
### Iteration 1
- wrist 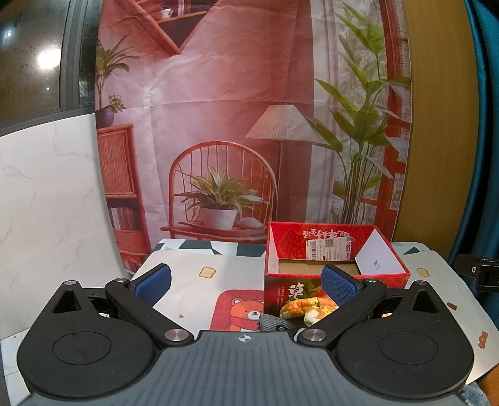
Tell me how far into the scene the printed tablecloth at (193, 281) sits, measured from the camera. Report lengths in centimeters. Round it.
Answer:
~59 cm.
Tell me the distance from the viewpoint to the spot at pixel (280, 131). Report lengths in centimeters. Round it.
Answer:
~75 cm.

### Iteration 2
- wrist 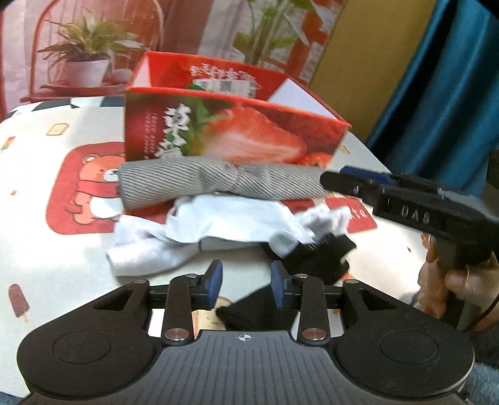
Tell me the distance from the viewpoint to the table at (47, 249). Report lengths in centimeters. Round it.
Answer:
~18 cm.
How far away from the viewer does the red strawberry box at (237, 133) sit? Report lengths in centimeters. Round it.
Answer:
~27 cm.
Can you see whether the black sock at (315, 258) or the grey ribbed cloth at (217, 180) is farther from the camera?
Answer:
The grey ribbed cloth.

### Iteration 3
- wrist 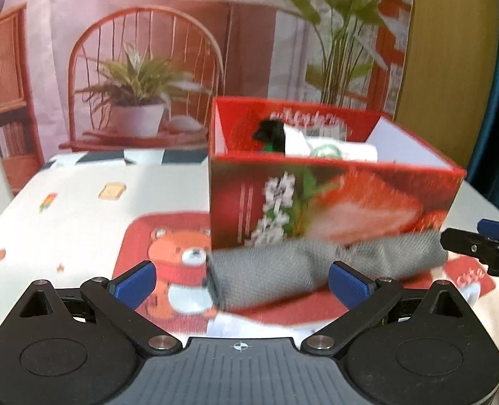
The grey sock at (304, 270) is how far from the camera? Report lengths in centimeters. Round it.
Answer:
~25 cm.
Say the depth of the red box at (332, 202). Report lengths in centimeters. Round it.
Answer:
~25 cm.
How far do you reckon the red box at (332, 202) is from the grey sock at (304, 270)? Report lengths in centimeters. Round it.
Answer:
~7 cm.
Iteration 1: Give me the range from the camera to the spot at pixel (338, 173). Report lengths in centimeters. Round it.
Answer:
~78 cm.
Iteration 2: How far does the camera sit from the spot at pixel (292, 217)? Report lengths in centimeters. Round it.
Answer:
~29 cm.
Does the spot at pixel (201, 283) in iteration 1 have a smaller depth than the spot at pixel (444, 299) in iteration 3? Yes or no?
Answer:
No.
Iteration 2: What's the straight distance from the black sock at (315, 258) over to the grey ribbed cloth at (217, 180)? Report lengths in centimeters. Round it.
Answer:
~14 cm.
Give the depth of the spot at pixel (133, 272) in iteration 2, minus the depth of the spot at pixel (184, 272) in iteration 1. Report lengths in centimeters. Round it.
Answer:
-44 cm.
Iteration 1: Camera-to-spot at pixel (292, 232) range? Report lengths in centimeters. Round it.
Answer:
~62 cm.
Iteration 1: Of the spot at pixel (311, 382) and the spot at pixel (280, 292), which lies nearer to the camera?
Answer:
The spot at pixel (311, 382).
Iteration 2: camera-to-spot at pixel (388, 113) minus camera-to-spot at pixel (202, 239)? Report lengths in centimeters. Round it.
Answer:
~42 cm.
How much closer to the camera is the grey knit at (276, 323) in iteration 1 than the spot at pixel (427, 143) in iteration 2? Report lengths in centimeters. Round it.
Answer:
7 cm.
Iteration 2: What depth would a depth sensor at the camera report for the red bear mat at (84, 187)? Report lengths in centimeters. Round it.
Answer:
~25 cm.
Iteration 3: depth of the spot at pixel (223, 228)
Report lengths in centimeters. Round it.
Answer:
~25 cm.
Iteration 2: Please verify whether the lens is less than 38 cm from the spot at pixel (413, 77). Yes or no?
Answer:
No.
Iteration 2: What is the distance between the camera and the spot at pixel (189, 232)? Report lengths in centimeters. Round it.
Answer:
~22 cm.
